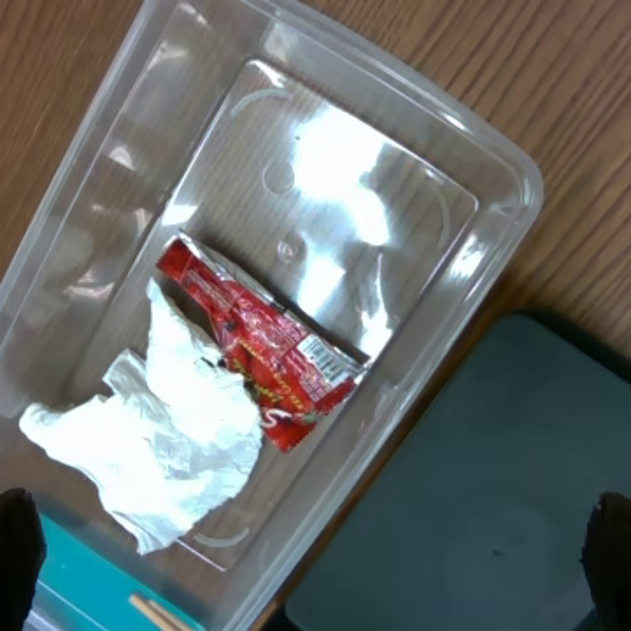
[request] how far is the red wrapper at (302, 374) off the gripper centerline, left or right?
[reply] Left: 0.006 meters.
[request] How far ahead along the tool axis is the red wrapper at (302, 374) from the TCP?
[reply] 0.209 meters.
